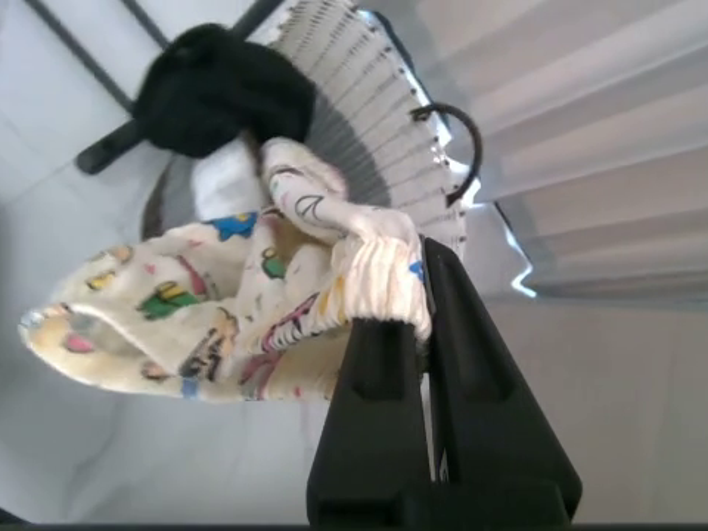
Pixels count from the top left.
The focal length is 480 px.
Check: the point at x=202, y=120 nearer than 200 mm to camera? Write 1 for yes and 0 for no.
0
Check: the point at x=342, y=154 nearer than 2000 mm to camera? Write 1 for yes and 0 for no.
1
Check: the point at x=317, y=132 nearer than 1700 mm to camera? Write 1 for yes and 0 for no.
1
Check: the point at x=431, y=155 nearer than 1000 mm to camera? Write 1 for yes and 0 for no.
1
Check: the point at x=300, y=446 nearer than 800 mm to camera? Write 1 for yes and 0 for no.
0
